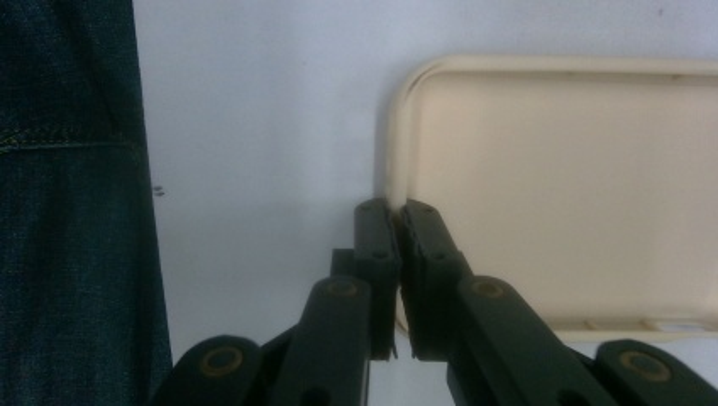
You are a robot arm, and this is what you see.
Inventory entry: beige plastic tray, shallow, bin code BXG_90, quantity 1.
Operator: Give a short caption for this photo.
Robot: Gripper holding a beige tray's edge
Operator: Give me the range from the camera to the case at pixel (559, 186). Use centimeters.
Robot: ~11.0 cm
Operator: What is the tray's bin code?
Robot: BXG_90
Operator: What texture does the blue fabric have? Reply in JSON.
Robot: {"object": "blue fabric", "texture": "denim weave with a stitched seam"}
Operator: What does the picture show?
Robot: A dark gripper closes on the edge of a shallow beige plastic tray on a white surface, with dark blue denim fabric at the left.
